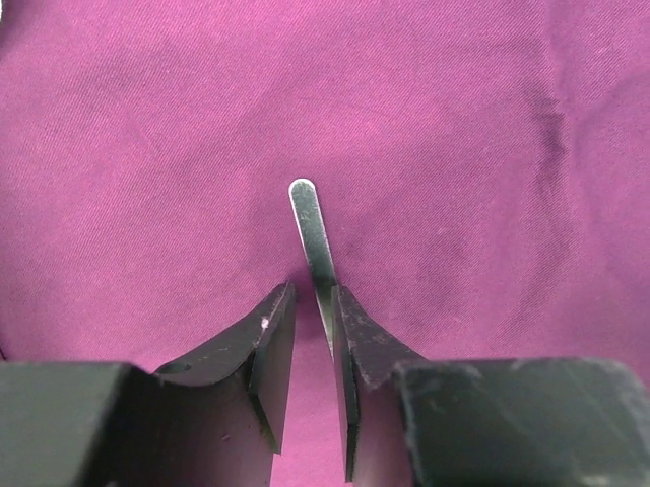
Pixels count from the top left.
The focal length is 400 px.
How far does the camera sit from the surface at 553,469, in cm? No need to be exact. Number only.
3
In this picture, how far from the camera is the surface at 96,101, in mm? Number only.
126
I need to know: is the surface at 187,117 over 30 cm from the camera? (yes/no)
No.
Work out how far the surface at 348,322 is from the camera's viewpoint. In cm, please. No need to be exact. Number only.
11
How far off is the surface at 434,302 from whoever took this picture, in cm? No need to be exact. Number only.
15
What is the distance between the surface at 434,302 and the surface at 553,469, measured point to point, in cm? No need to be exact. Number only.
12
